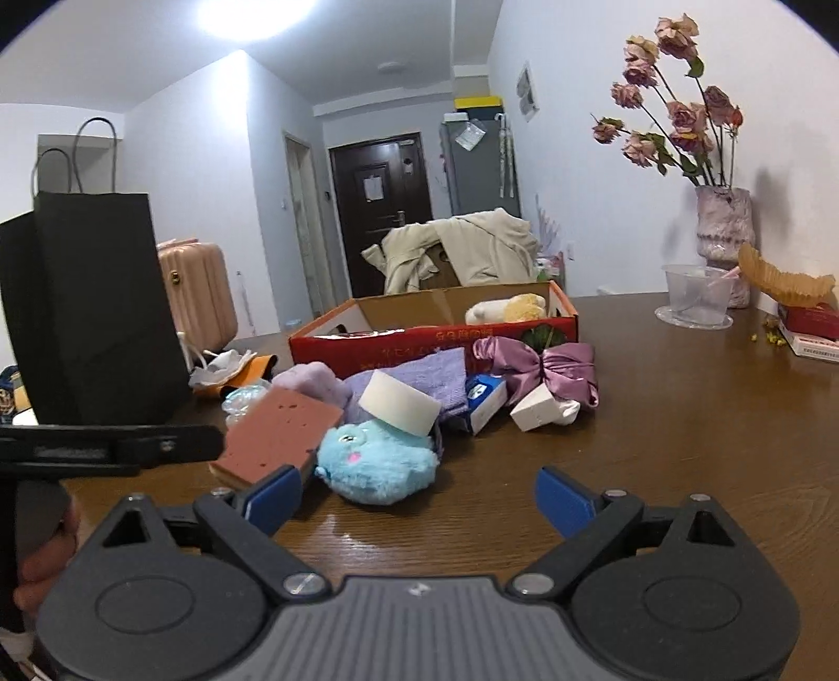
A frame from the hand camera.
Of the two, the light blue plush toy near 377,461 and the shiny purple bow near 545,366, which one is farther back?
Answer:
the shiny purple bow
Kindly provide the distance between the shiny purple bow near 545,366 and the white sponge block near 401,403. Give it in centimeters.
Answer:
14.2 cm
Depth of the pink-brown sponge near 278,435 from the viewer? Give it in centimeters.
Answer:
28.5 cm
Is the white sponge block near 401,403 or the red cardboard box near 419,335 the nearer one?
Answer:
the white sponge block
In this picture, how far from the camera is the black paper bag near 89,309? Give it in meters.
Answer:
0.314 m
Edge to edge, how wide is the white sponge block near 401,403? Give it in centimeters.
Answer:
3.1 cm
